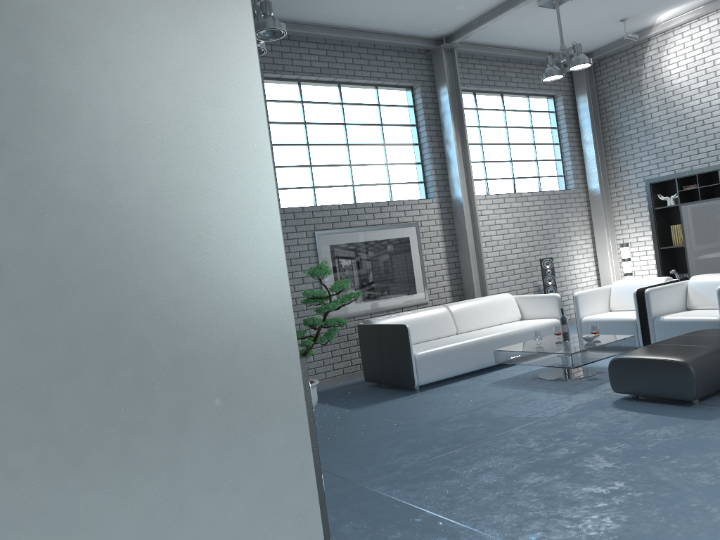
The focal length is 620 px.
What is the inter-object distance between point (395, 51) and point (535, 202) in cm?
299

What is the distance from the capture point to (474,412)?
4893 mm

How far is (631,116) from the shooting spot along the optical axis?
9158 millimetres

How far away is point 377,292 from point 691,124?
4.96 m

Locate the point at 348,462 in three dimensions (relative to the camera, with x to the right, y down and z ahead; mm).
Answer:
(-75, 1249, 4049)

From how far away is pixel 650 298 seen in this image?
242 inches

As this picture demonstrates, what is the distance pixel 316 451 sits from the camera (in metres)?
1.46

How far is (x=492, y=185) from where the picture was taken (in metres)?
8.85

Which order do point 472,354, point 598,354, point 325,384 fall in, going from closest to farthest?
1. point 598,354
2. point 472,354
3. point 325,384

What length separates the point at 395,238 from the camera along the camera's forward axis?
7.58 meters

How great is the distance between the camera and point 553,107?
966 cm

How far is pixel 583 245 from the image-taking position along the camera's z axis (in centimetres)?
953

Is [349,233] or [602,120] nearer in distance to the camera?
[349,233]

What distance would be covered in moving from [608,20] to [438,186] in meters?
3.10

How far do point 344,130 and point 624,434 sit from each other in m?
4.93

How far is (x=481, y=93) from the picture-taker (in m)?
8.81

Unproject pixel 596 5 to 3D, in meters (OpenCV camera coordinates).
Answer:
(2.85, -3.19, 7.50)

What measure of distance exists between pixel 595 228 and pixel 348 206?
4353 mm

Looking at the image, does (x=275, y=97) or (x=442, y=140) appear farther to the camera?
(x=442, y=140)

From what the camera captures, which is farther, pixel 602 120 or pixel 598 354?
pixel 602 120

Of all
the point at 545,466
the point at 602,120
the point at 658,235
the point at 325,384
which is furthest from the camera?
the point at 602,120

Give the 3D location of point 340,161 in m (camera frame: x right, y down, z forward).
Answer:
(-0.23, -1.30, 7.48)

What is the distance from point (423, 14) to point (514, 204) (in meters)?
2.99
